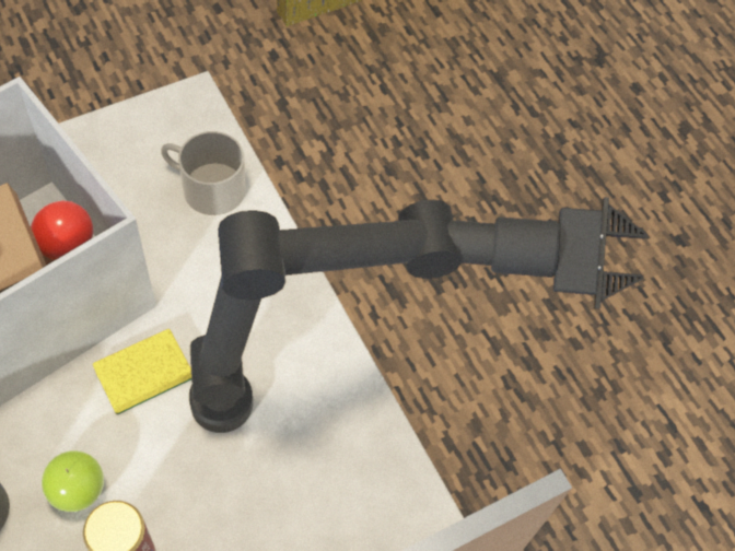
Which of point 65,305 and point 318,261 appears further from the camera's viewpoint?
point 65,305

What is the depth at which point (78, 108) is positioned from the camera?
252.2 cm

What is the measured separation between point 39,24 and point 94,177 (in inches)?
63.58

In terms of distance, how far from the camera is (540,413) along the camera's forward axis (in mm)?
2215

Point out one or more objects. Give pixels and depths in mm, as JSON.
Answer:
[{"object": "sponge", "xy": [142, 371], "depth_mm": 1301}, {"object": "mug", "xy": [210, 166], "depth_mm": 1487}]

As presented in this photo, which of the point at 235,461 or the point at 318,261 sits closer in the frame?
the point at 318,261

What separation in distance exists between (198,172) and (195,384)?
1.323 ft

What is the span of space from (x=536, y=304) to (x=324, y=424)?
1.130 metres

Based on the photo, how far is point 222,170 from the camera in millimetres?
1486

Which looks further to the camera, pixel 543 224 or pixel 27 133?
pixel 27 133

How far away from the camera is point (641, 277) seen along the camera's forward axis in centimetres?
110.6

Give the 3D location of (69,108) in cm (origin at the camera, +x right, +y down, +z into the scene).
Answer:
(-73.1, -40.9, 252.0)

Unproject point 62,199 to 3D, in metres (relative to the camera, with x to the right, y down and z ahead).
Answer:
(-0.428, -0.107, 1.444)

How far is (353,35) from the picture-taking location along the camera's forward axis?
270.0 centimetres

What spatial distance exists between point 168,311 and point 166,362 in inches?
3.60

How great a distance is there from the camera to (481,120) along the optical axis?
8.502 ft

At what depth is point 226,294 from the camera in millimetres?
992

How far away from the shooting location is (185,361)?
1.311m
